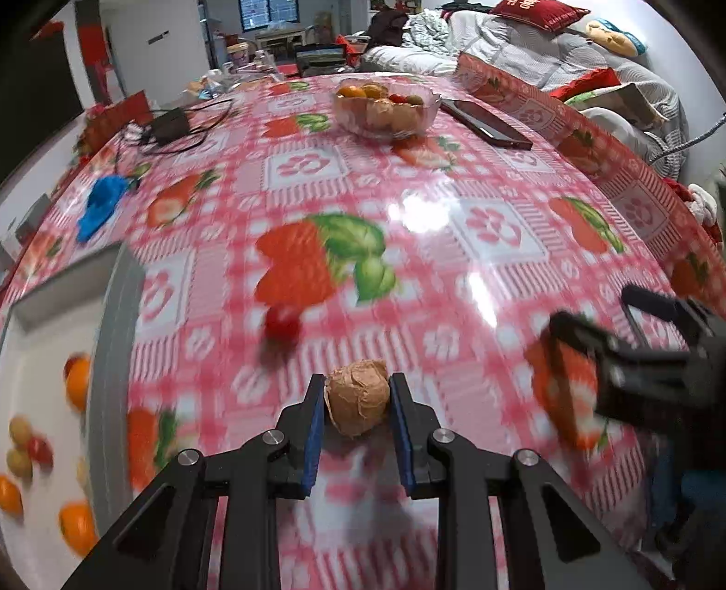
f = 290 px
Input: How much more remote from the camera is pixel column 183, row 121 than pixel column 120, row 225?
A) 6.6 cm
B) 11.9 cm
Output: B)
Input: How much more remote from the camera is pixel column 331, row 351 than pixel column 278, row 519?
A) 1.4 cm
B) 4.8 cm
C) 2.6 cm
D) 8.8 cm
Output: B)
Input: How much more remote from the camera is pixel column 293, row 274 than the papery husked fruit at pixel column 358, row 396?
A) 6.7 cm
B) 12.5 cm
Output: A)
Input: How much more remote from the camera is pixel column 406, row 178 than pixel column 214, row 445?
A) 26.2 cm
B) 5.4 cm
C) 11.9 cm
Output: C)
Input: For the log: distance between pixel column 120, row 225 and the papery husked fruit at pixel column 358, row 396?
A) 8.8 cm
B) 16.1 cm
C) 29.5 cm
D) 4.8 cm
Output: C)
Input: Kindly provide the distance between pixel column 406, row 178 and pixel column 183, row 121.
A) 38.6 cm
B) 23.1 cm
Output: A)
